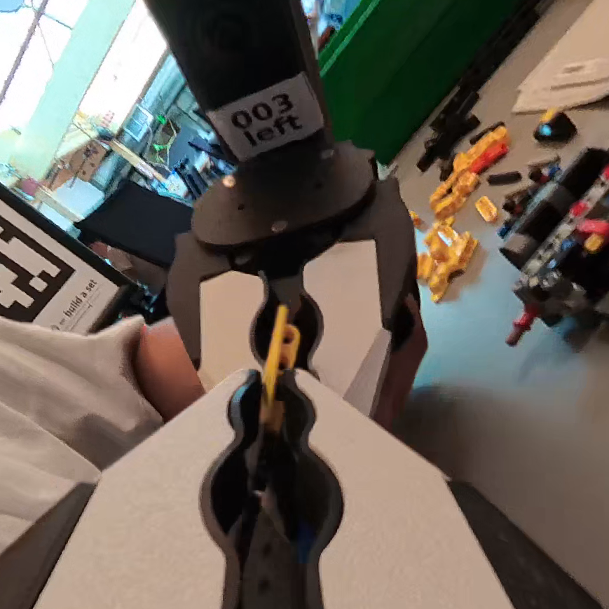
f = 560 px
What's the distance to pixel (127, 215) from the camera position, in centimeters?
Estimated at 163.1 centimeters.
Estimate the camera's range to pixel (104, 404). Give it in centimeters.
It's about 43.7 centimeters away.
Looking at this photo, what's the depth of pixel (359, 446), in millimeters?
About 102 millimeters from the camera.
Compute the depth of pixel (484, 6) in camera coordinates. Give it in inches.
Depth: 22.0 inches.
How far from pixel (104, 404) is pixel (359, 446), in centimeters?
It comes to 38.1 centimeters.
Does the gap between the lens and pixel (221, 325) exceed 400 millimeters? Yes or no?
No
